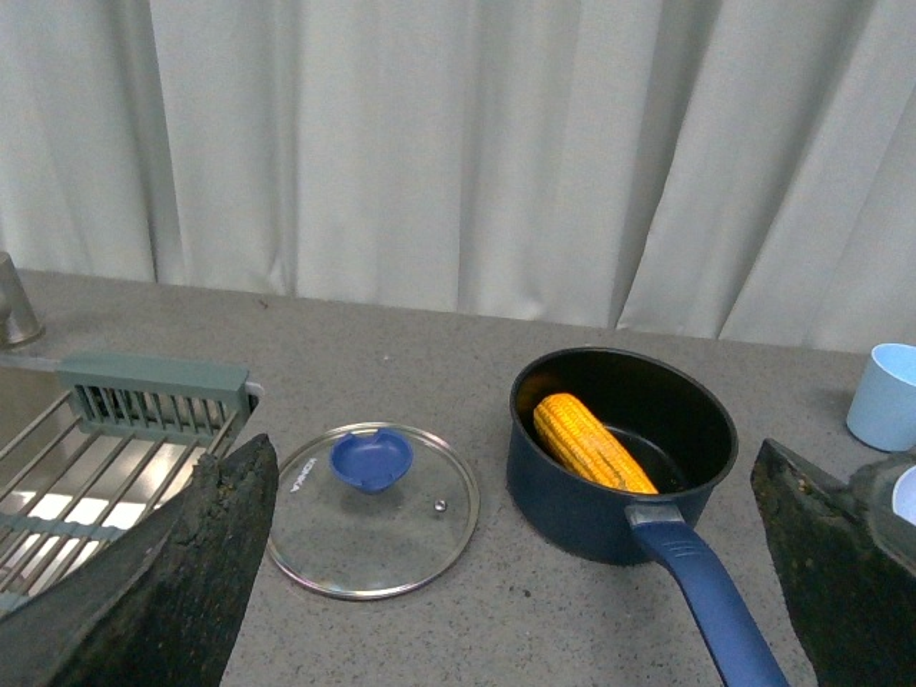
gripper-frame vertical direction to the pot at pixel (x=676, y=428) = down
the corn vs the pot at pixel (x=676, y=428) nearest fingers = the corn
